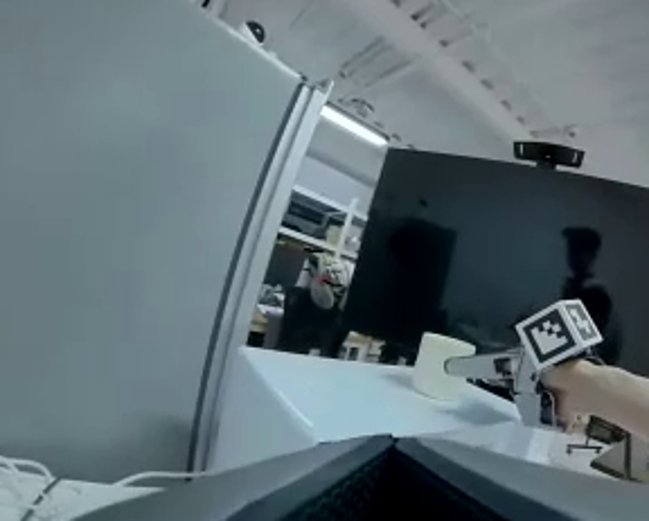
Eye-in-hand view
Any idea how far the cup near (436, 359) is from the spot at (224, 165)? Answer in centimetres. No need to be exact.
47 cm
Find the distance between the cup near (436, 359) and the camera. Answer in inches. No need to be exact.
19 in
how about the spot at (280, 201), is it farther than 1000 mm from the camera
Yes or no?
no
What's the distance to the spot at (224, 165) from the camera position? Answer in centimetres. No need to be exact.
58 cm
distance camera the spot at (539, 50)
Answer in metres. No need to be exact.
1.75 m
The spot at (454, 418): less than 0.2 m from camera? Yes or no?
no
